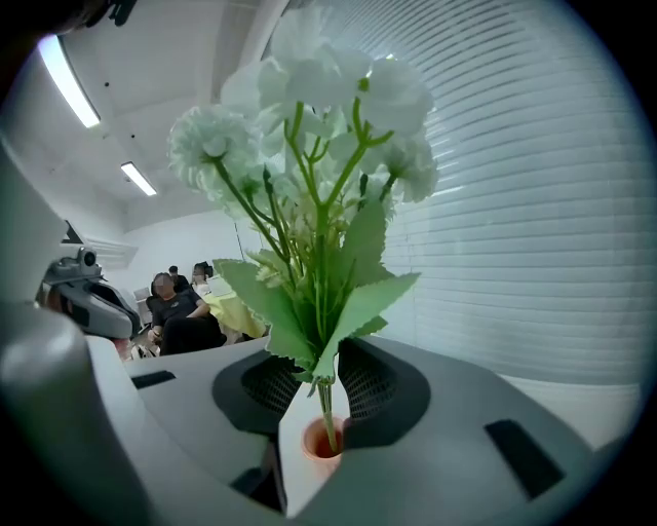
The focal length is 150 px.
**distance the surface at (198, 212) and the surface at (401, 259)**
~440 cm

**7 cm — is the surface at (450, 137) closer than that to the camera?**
Nope

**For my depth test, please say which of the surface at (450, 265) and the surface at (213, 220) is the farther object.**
The surface at (213, 220) is deeper.

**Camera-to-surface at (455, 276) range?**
It's roughly 23 cm from the lens.

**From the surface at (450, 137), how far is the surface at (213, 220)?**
I get 440 cm.

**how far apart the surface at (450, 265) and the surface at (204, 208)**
Just about 453 cm.

